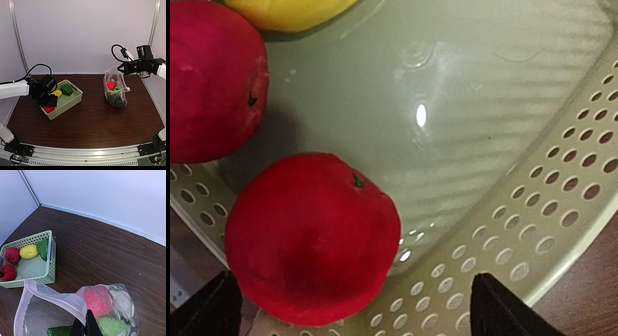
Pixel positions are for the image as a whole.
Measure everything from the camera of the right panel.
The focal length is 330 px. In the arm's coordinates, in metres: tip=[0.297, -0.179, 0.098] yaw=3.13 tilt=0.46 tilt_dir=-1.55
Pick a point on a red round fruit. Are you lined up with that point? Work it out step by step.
Red round fruit: at (312, 238)
Where the gripper would land: (356, 264)
Offset right in the picture ≈ -0.016 m
Offset up in the picture ≈ 0.011 m
Picture right, in the arm's axes = (cos(yaw), sin(yaw)) = (cos(3.13), sin(3.13)) = (-1.000, 0.012)
Picture up, in the arm's axes = (-sin(yaw), cos(yaw)) = (-0.012, -1.000)
Move = offset right × picture right + offset up × picture up = -0.016 × (-1.000, 0.012) + 0.011 × (-0.012, -1.000) = (0.016, -0.011) m
Target = tip + move = (0.297, -0.179) + (0.016, -0.011) = (0.313, -0.190) m
Distance to move = √(0.016² + (-0.011)²) = 0.019 m
Lined up (within 0.02 m)? 0.019 < 0.02, so yes
